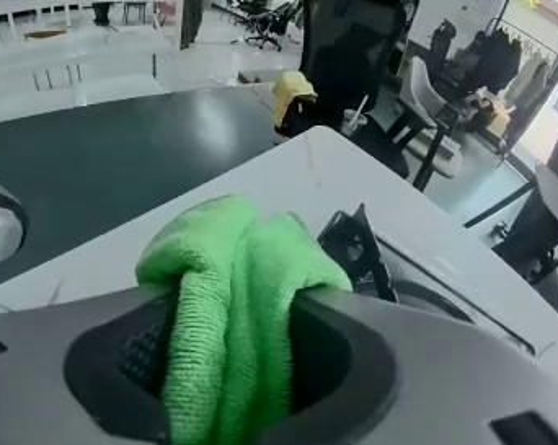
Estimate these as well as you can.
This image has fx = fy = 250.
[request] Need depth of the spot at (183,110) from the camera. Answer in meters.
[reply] 1.47
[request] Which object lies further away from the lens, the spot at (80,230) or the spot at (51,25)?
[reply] spot at (51,25)
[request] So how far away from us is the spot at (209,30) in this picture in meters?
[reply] 3.42
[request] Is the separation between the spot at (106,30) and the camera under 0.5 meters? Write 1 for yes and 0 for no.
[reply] 0
